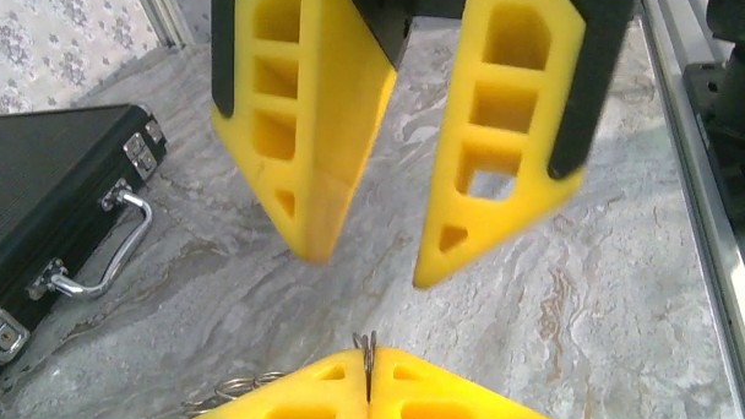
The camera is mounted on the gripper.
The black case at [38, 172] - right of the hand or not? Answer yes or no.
no

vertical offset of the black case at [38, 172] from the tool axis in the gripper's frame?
down by 8.3 centimeters

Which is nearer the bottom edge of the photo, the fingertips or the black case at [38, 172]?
the fingertips

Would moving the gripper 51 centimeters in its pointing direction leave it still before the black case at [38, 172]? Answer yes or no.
no

